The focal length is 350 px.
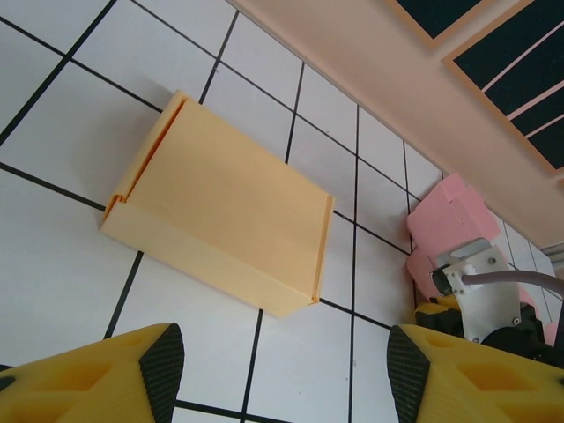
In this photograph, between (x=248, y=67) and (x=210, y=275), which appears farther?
(x=248, y=67)

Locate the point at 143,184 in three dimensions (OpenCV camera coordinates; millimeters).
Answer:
(-81, -17, 205)

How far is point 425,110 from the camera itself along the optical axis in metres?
0.53

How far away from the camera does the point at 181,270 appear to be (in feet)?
0.80

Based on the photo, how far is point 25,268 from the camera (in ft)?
0.62

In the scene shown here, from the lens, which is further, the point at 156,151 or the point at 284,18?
the point at 284,18

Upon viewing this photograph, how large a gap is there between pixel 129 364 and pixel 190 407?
172mm

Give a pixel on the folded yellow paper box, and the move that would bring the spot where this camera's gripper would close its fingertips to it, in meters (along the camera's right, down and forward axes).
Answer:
(221,206), offset (-0.040, -0.039, 0.138)

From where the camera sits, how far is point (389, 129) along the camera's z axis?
520 millimetres

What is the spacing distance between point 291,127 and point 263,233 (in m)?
0.17

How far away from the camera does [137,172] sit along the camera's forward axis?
8.14 inches

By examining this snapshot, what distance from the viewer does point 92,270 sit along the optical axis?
0.21 m

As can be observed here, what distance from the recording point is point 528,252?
0.68m

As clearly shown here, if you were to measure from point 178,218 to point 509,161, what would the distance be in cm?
60.0

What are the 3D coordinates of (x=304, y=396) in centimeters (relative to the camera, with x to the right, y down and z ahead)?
(1.8, 13.9, 26.4)

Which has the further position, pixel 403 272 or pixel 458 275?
pixel 403 272

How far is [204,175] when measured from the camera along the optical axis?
0.23 m

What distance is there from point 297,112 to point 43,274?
29.4 centimetres
